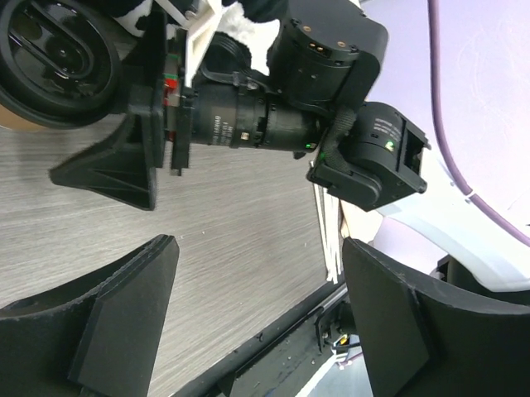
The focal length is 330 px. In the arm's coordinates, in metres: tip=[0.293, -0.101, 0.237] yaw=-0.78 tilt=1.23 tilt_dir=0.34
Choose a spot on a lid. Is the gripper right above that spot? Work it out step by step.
Lid: at (50, 58)
Where the gripper would land: (65, 241)
Gap right in the picture: about -0.055 m
Gap up in the picture: about 0.110 m
Picture right, in the arm's axes = (cos(yaw), sin(yaw)) = (cos(-0.78), sin(-0.78)) = (0.711, -0.703)
Picture up, in the arm's axes = (-sin(yaw), cos(yaw)) = (0.703, 0.711)
Move = gap right * picture right + gap up * picture up = -0.055 * (0.711, -0.703) + 0.110 * (0.703, 0.711) = (0.038, 0.117) m
New position = tip + move = (0.293, -0.101) + (0.038, 0.117) = (0.331, 0.016) m
Distance to move = sqrt(0.038^2 + 0.117^2) = 0.123 m
Lined up (within 0.02 m)? 0.123 >= 0.02, so no
